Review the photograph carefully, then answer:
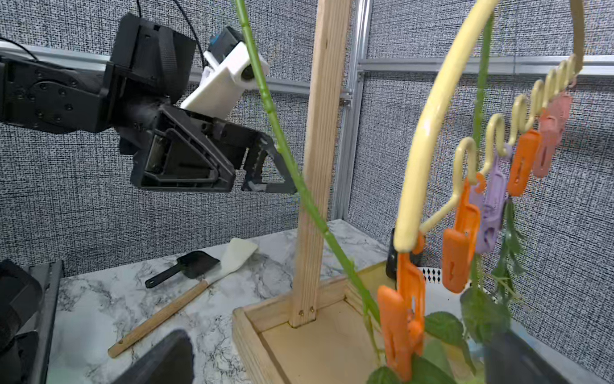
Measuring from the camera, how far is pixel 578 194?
18.85 inches

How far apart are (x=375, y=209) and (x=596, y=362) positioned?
1.952 ft

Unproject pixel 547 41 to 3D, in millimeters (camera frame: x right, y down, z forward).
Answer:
(452, -263, 504)

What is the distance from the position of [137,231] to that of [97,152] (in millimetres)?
192

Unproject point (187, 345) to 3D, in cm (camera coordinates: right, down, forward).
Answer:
(-3.6, 4.4, 10.0)

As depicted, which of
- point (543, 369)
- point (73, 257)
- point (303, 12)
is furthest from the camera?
point (303, 12)

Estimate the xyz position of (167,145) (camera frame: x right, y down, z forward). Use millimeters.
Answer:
(-111, -36, 256)

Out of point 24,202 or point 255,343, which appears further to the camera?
point 24,202

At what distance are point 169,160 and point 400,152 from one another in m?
0.71

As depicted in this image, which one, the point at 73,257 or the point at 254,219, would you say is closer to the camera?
the point at 73,257

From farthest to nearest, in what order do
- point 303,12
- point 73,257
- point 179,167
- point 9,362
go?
point 303,12, point 73,257, point 9,362, point 179,167

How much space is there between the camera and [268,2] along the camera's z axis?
0.75 metres

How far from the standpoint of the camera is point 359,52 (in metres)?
0.90

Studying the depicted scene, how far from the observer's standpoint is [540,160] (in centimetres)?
24.3

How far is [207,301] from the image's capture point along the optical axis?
0.61 m

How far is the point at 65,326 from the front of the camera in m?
0.54

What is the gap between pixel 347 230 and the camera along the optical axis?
0.94 m

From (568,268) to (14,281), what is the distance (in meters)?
0.82

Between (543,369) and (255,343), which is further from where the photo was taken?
(255,343)

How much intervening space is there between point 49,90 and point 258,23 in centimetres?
56.0

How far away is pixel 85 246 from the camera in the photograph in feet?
2.37

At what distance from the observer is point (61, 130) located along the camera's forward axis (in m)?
0.32

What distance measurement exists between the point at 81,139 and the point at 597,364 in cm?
103.6
